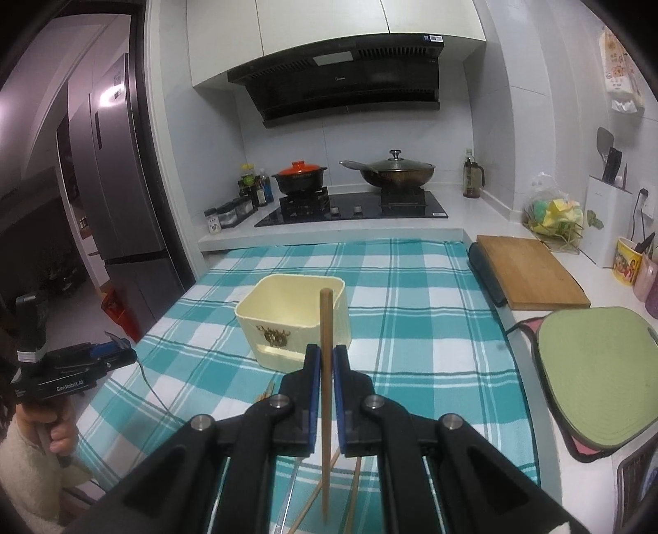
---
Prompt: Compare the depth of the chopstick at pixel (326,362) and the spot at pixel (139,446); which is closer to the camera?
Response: The chopstick at pixel (326,362)

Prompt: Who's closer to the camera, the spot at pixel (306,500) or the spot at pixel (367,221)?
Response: The spot at pixel (306,500)

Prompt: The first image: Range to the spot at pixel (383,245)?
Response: 780 millimetres

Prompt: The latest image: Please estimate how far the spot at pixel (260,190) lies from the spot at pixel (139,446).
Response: 1271 millimetres

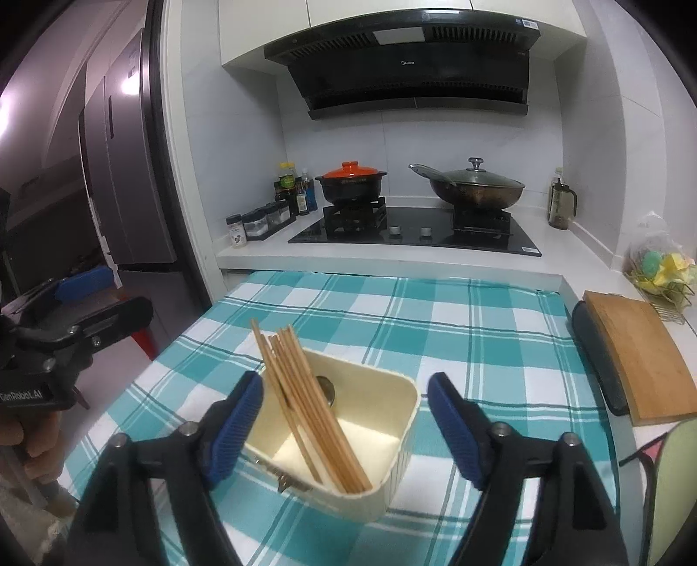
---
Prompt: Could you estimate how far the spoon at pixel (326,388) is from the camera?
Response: 291 millimetres

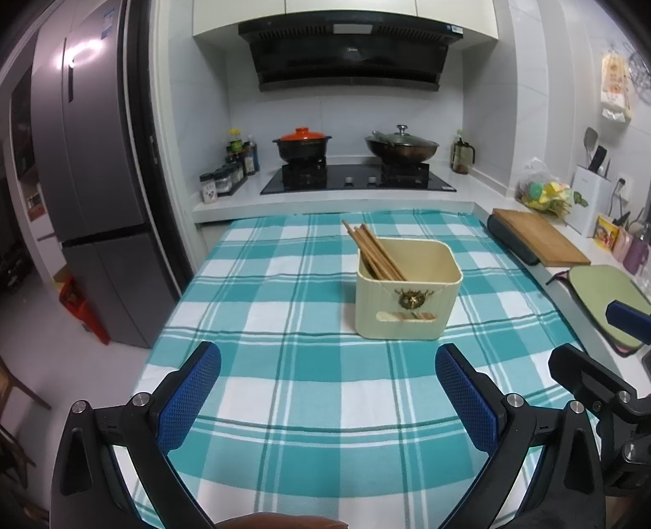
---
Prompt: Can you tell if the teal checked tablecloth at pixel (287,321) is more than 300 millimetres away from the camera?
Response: Yes

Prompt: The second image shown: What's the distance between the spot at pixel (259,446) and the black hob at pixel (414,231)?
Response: 698 millimetres

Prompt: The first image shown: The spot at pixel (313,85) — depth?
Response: 872 millimetres

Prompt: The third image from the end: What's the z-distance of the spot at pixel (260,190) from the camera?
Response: 1274 millimetres

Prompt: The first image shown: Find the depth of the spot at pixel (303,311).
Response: 493 millimetres

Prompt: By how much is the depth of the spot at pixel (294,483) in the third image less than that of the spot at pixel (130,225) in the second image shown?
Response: 665 millimetres

